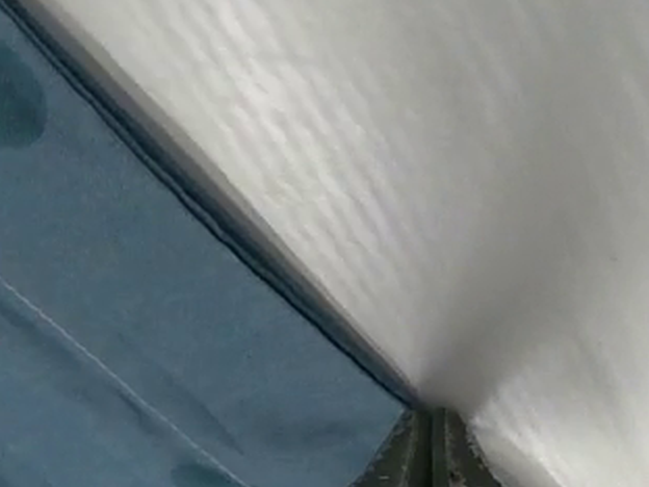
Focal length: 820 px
Q: How far is it from the spot at (375, 327) over to the spot at (215, 138)?
A) 2.7 inches
B) 0.9 inches
C) 4.7 inches
D) 1.6 inches
A: D
Q: what is distance between the spot at (283, 257) and the spot at (19, 3)
A) 9.1 inches
B) 5.4 inches
C) 2.0 inches
D) 3.3 inches
A: C
Q: If you stretched a string from the spot at (90, 469) straight to the spot at (516, 261), how long would it be?
A) 6.2 inches
B) 4.3 inches
A: B
Q: What is the depth value of the spot at (19, 3)?
A) 10.1 inches
B) 4.7 inches
C) 21.8 inches
A: B
Q: Quick one: depth of the spot at (215, 138)?
A) 2.3 inches
B) 4.8 inches
A: B
